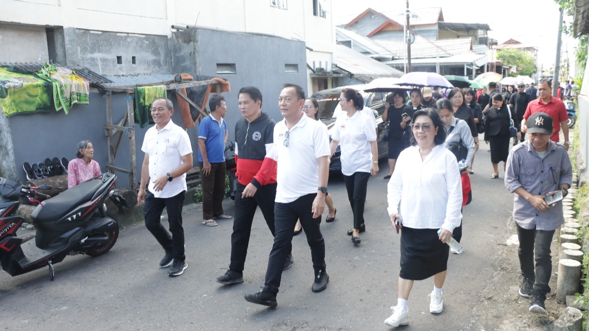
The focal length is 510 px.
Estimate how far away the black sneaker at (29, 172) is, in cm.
753.1
